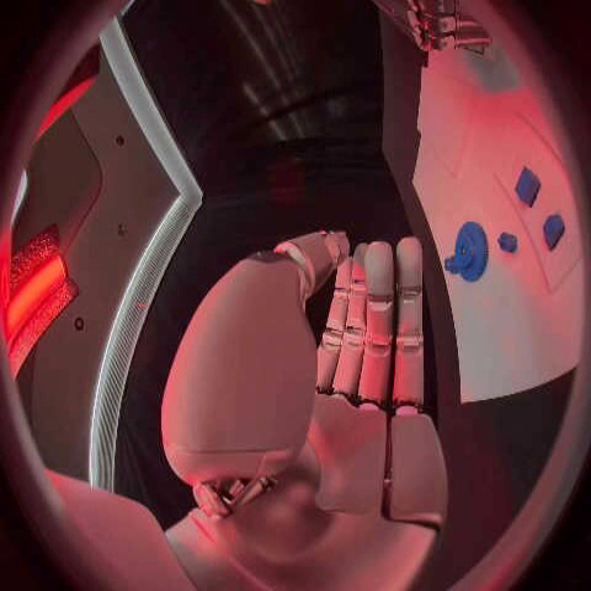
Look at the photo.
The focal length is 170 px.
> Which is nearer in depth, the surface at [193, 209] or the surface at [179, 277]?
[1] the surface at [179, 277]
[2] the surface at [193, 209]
[1]
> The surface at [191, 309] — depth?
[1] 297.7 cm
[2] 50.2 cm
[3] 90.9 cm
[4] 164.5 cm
[3]
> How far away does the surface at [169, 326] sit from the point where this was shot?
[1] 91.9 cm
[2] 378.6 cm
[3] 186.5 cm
[1]
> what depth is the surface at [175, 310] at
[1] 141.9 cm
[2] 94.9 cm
[2]
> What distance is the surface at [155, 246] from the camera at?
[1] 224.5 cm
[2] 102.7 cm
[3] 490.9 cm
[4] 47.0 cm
[2]
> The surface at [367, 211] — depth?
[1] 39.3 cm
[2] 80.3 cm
[2]
